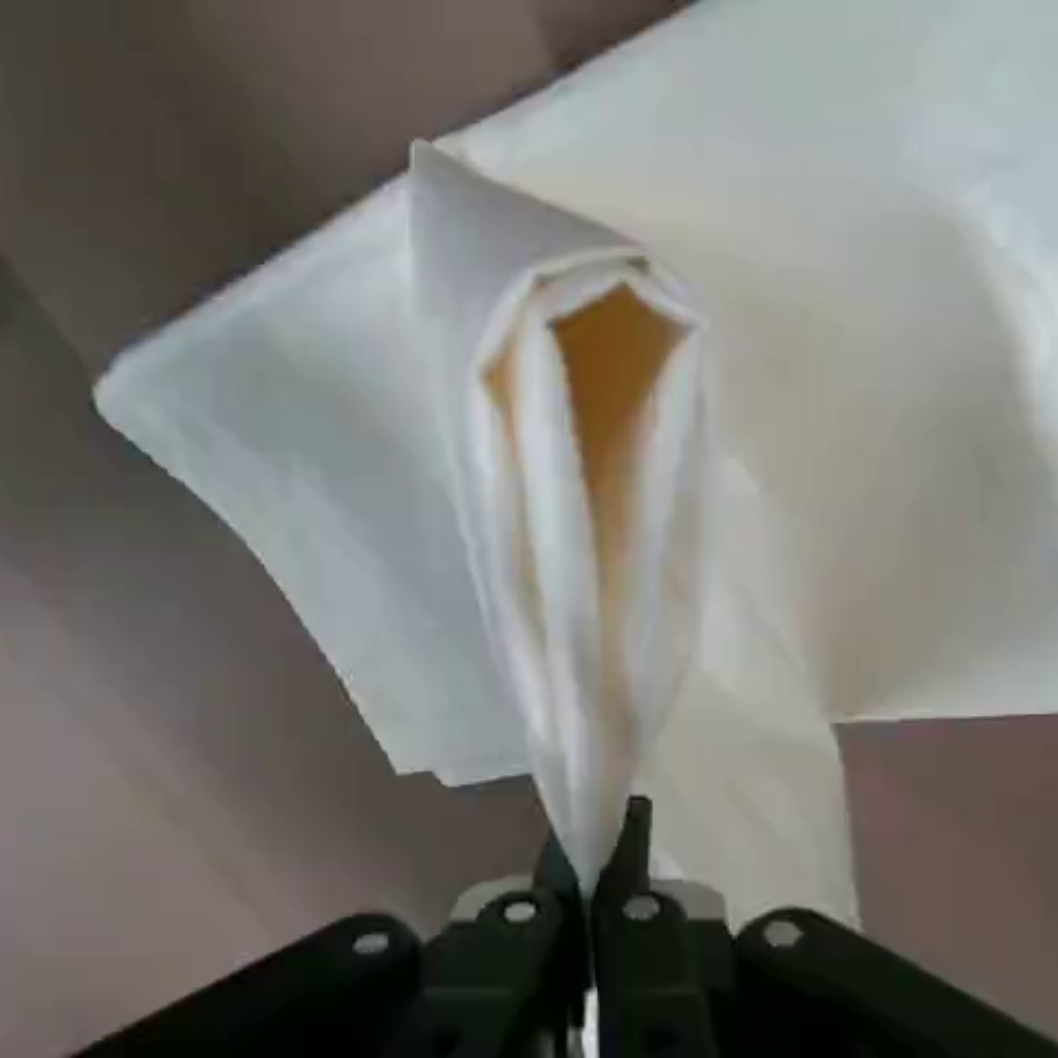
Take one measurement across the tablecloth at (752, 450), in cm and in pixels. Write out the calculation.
True size ≈ 24.7 cm
Edge pixels: (549, 88), (904, 720)
Size in pixels = sqrt((904 - 549)^2 + (720 - 88)^2) = 725 px
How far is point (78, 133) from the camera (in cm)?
30.8
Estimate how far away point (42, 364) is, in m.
0.372
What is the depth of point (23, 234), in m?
0.339
